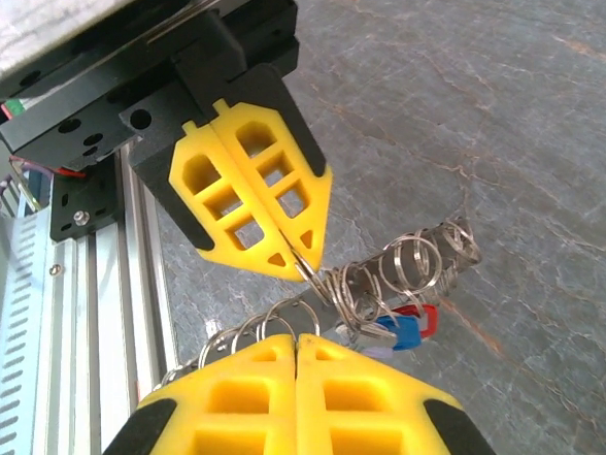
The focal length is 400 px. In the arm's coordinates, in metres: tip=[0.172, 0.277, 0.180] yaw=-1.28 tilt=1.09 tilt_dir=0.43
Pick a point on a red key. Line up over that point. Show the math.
Red key: pixel (431, 315)
Spot straight below the gripper: (373, 434)
Offset right in the image: about 0.037 m
Offset up in the image: about 0.038 m
Image right, in the arm's axes = (cos(yaw), sin(yaw)) = (cos(-1.28), sin(-1.28)) = (0.287, -0.958)
Image up, in the arm's axes = (-sin(yaw), cos(yaw)) = (0.958, 0.287)
Move = offset right * image right + offset up * image up = 0.037 * (0.287, -0.958) + 0.038 * (0.958, 0.287) = (0.047, -0.025) m
Target = tip + move = (0.172, 0.277) + (0.047, -0.025) = (0.219, 0.252) m
Length of the move = sqrt(0.047^2 + (-0.025)^2) = 0.053 m
Lined up before moving (within 0.02 m)? 0.053 >= 0.02, so no
